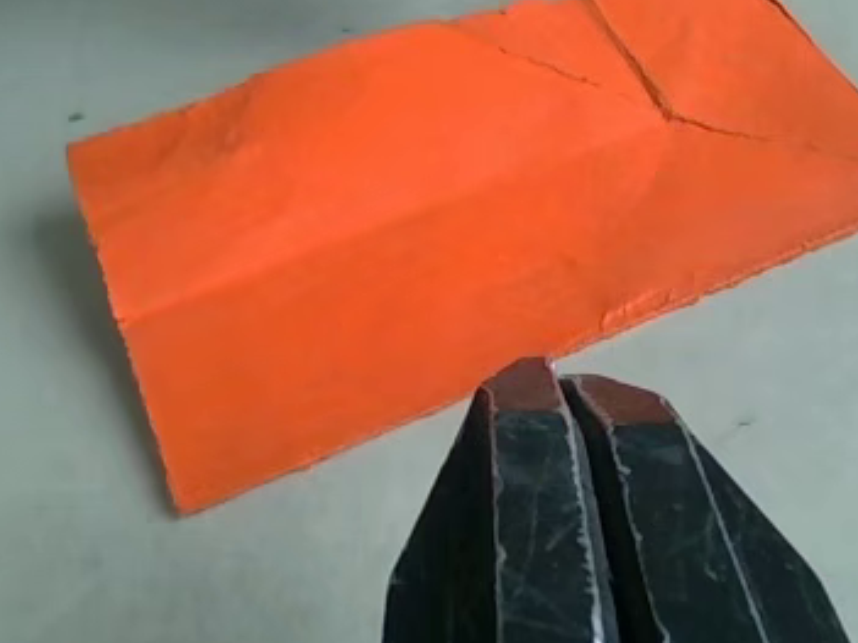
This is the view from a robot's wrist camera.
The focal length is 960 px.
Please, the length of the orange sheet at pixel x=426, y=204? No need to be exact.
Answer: It's about 15 cm long.
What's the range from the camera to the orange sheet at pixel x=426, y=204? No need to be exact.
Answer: It's 17 cm away.
